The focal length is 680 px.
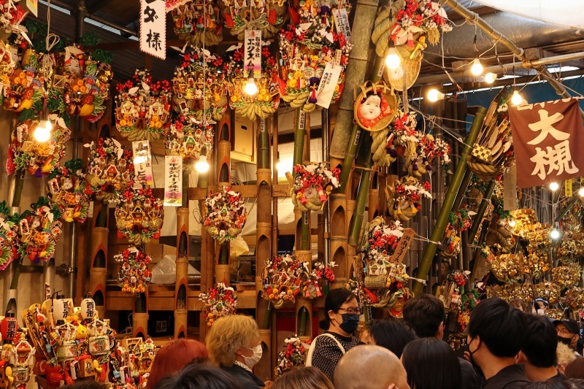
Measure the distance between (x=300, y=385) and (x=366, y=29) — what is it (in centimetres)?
525

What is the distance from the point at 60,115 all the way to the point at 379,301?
12.4 ft

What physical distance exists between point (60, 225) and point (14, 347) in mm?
1787

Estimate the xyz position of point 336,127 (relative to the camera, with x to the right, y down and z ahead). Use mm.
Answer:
(474, -710, 7145)

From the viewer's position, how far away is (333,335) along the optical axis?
4277 mm

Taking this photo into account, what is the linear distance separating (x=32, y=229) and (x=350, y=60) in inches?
141

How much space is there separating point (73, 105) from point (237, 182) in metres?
2.70

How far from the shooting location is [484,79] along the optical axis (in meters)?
8.60

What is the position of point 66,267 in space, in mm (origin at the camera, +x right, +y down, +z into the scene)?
(-2424, 783, 7254)

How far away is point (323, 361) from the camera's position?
13.6 ft

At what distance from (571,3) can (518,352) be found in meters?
4.20

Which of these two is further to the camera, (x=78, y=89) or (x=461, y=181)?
(x=461, y=181)

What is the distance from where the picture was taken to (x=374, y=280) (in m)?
6.91

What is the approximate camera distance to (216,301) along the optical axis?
693 cm

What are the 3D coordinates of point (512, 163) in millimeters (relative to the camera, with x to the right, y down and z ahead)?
(2911, -414, 8914)

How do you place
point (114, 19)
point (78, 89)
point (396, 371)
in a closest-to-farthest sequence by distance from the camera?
point (396, 371) < point (78, 89) < point (114, 19)

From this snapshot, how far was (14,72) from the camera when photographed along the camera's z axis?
5.94 m

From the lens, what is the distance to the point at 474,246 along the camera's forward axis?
1045 centimetres

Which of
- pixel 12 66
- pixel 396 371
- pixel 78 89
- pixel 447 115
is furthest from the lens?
pixel 447 115

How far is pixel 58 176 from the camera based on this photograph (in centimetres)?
679

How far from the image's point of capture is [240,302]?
24.2ft

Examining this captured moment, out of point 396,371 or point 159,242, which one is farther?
point 159,242

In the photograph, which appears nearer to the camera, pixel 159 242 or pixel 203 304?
pixel 203 304
